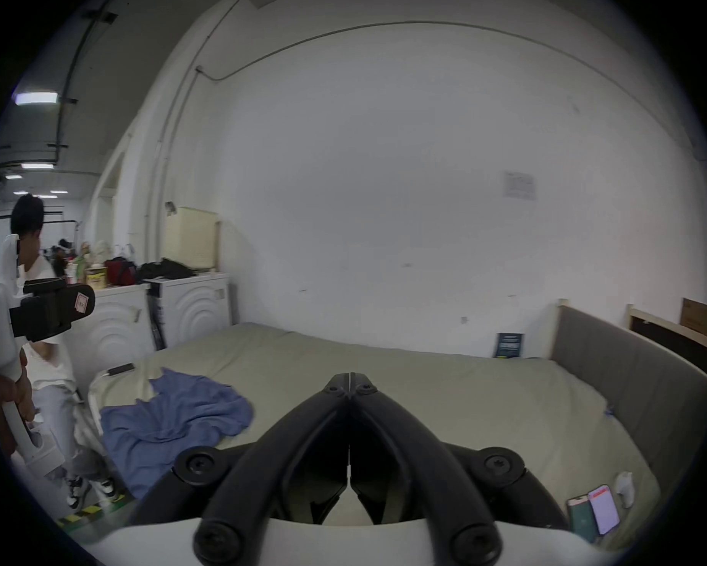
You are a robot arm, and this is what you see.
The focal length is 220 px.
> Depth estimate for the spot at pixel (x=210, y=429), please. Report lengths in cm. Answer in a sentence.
The spot at pixel (x=210, y=429) sits about 40.4cm away.
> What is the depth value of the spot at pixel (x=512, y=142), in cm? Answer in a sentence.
I'd say 90.1cm.
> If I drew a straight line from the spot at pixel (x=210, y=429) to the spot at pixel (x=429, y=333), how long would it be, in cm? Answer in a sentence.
I'd say 111.5cm.
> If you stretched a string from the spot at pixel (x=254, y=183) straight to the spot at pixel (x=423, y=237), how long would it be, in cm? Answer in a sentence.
It comes to 127.8cm.
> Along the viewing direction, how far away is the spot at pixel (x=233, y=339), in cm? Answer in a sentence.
It's about 108.7cm away.
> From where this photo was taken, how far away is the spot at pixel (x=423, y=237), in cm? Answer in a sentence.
It's roughly 113.5cm from the lens.
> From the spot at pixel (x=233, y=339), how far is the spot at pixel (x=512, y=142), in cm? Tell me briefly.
204.3cm
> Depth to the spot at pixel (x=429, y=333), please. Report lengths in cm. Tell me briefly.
About 116.5cm.
